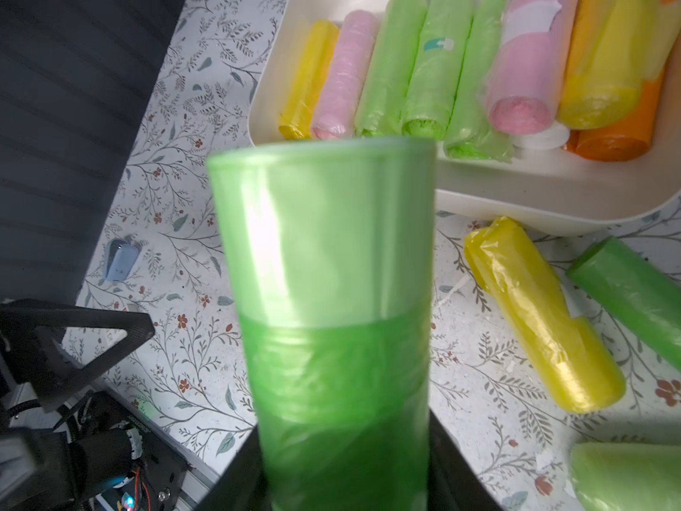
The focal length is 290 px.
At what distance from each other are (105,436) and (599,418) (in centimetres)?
52.7

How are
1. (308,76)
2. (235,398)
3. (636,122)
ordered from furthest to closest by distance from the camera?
(235,398) → (308,76) → (636,122)

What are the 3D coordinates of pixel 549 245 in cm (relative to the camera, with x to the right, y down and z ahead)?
(18.9, -0.8, 25.1)

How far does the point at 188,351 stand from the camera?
15.45 inches

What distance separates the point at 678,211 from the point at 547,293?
0.134 m

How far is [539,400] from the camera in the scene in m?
0.238

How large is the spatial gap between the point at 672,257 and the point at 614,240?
0.209 ft

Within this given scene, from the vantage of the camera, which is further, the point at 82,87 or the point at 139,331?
the point at 82,87

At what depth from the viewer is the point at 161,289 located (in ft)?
1.410

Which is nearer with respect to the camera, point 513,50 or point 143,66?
point 513,50

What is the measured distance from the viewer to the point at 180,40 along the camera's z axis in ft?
1.674

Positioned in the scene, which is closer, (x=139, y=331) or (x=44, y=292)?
(x=139, y=331)

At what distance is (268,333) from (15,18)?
2.129ft

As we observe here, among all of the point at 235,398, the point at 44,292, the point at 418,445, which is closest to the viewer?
the point at 418,445

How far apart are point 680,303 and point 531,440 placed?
0.469ft

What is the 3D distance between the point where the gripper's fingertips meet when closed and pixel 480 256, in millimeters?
183

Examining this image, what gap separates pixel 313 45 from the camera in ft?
1.097

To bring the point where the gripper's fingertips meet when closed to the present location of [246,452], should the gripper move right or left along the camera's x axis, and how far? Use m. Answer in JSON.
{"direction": "left", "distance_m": 0.027}

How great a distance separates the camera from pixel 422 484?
70 mm

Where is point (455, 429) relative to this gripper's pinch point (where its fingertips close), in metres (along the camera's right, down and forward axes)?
(0.100, 0.098, 0.162)

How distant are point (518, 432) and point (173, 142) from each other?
0.572 metres

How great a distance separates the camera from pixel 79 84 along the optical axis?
1.597 ft

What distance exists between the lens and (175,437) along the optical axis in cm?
37.8

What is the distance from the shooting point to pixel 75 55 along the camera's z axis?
1.550 ft

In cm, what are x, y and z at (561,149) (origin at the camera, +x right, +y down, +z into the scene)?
(20.6, -9.2, 25.6)

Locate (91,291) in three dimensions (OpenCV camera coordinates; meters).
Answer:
(-0.409, 0.054, 0.490)

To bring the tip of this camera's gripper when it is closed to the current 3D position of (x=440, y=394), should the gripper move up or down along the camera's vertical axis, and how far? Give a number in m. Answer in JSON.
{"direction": "down", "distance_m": 0.073}
